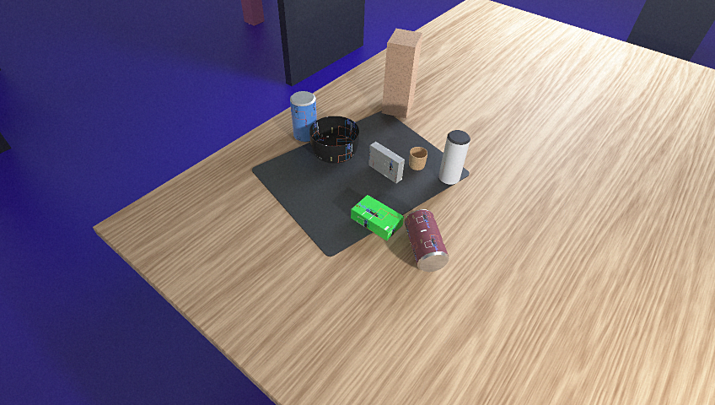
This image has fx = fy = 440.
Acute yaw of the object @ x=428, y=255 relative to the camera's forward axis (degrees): 11 deg
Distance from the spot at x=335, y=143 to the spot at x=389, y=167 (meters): 0.190 m
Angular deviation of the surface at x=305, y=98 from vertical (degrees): 90 deg
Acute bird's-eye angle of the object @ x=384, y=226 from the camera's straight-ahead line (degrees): 52 deg
